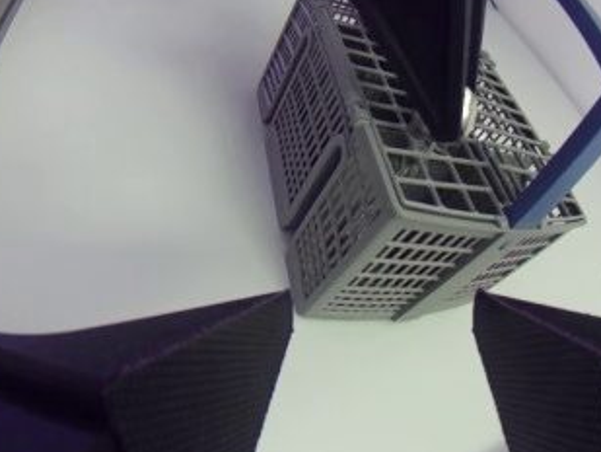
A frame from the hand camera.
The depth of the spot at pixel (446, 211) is 190 mm.
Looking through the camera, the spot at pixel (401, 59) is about 178 mm away.
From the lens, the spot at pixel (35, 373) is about 51 mm away.
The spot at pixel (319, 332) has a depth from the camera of 265 mm.
